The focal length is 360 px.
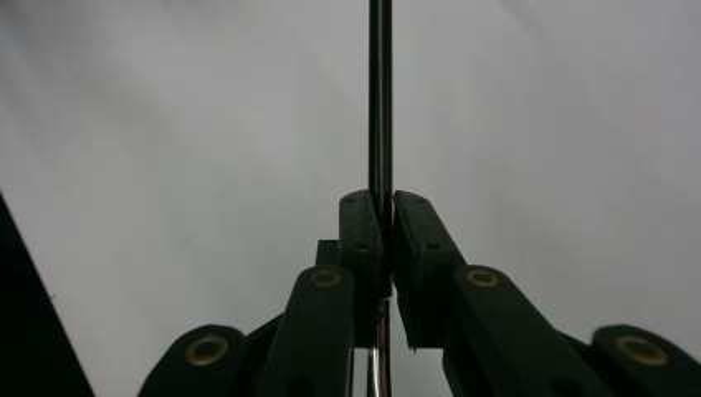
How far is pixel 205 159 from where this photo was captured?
0.191 meters

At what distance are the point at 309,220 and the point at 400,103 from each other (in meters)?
0.078

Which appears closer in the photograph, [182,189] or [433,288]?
[433,288]

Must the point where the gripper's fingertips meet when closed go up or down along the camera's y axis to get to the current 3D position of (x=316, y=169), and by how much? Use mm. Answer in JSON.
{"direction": "up", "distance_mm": 21}

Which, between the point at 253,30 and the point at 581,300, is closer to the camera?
the point at 581,300

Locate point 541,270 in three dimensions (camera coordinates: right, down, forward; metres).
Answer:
(0.091, 0.034, 0.170)

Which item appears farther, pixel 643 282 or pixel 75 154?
pixel 75 154

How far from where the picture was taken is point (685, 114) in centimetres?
18.0

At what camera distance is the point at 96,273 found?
182 millimetres

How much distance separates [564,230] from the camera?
0.567 ft

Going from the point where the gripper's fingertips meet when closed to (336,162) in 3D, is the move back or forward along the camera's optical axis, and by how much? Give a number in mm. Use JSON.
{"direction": "forward", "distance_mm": 74}

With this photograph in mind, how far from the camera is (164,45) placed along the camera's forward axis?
0.206m

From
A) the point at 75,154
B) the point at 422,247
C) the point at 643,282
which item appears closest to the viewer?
the point at 422,247

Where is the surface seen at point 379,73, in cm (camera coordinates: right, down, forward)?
(0.8, -3.2, 9.2)

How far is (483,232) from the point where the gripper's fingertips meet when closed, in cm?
8.5

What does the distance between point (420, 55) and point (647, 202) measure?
5.29 inches

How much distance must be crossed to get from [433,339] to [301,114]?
146 millimetres

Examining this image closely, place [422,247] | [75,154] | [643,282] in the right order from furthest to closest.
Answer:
1. [75,154]
2. [643,282]
3. [422,247]

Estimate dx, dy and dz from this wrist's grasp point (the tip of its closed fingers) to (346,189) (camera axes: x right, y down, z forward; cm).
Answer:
(-1.1, -1.1, 7.1)

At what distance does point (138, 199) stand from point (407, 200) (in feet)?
0.528

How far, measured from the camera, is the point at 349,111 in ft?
0.628

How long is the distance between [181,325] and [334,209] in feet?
0.309

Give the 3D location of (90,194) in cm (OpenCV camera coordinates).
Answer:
(-13.9, -0.2, 19.1)

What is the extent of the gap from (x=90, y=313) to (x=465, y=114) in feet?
0.707

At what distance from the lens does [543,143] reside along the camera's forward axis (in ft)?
0.596

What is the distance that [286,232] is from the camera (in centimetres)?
18.1

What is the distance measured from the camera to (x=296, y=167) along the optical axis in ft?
0.614
